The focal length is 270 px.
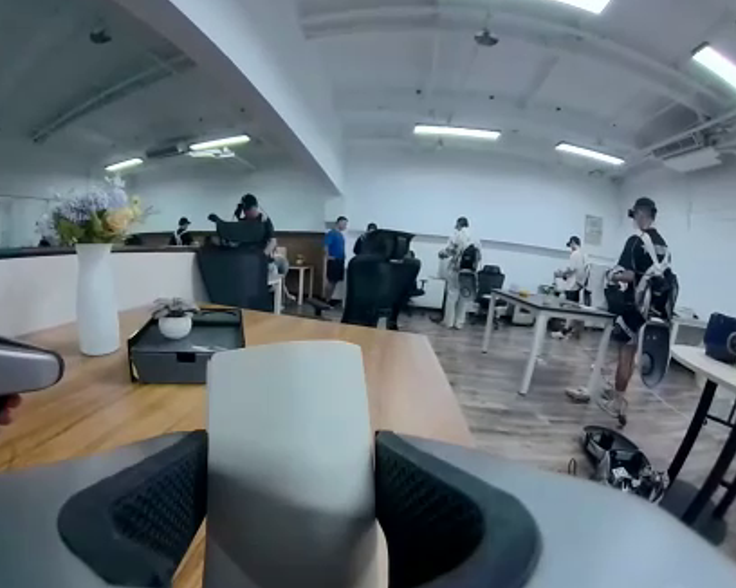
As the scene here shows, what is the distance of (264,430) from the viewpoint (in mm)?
71

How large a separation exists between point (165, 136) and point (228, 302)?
5.178 meters

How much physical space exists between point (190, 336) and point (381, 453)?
0.486 meters

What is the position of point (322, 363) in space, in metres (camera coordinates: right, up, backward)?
(-0.014, -0.022, -0.085)

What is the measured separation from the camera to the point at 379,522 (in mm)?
82

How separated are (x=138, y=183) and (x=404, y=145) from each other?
6005 millimetres

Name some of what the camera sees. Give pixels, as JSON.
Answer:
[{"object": "glasses case", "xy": [289, 491]}]

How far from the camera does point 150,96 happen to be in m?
2.646

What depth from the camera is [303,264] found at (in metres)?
5.222

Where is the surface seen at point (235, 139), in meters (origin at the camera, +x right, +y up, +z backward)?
(-2.072, 2.635, -3.828)

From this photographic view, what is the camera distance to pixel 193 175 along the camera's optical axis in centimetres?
480.7

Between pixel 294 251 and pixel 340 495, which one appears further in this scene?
pixel 294 251

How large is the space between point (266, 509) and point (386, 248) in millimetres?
1505

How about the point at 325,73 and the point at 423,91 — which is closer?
the point at 325,73

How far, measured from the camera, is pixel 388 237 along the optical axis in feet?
4.989

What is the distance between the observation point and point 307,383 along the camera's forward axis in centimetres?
8.0

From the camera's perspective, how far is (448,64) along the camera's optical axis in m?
2.902

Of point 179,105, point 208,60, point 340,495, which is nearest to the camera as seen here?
point 340,495
